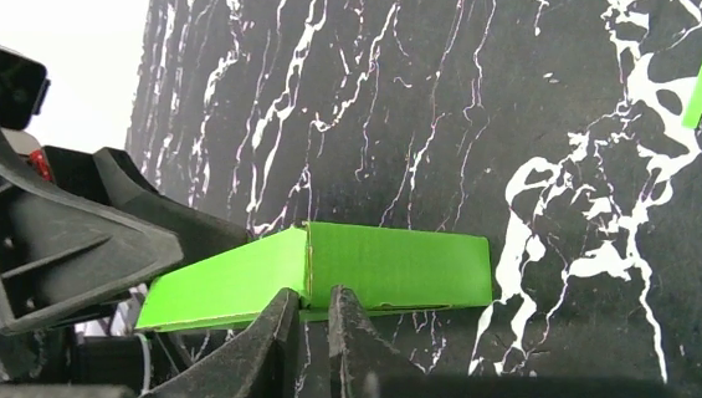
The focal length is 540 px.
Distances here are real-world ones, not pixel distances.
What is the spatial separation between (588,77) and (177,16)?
1.499 ft

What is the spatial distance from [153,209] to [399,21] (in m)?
0.17

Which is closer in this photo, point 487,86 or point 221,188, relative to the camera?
point 487,86

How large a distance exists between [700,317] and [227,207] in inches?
12.11

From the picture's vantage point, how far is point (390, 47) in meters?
0.26

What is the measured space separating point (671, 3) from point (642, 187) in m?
0.05

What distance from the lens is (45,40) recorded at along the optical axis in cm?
60.5

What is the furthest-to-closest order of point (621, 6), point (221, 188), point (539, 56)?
point (221, 188) → point (539, 56) → point (621, 6)

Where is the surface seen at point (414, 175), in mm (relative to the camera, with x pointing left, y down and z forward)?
(-27, -10, 235)

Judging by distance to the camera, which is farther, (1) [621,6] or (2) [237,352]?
(1) [621,6]

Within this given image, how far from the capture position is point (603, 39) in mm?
174

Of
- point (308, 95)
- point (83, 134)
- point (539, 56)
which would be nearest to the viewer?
point (539, 56)

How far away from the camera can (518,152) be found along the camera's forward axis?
0.635 feet

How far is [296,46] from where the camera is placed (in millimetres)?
334

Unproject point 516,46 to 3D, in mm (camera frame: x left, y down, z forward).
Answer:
(-60, -55, 201)

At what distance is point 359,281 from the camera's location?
0.16 meters

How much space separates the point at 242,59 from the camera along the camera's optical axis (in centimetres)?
39.5

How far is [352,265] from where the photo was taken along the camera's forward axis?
162 millimetres

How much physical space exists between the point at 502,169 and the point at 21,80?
26.4 cm

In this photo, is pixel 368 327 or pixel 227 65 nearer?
pixel 368 327

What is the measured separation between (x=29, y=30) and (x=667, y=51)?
641 mm

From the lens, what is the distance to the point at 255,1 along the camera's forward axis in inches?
15.39

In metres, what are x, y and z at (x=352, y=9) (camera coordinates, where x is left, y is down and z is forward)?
(0.000, -0.099, 0.291)
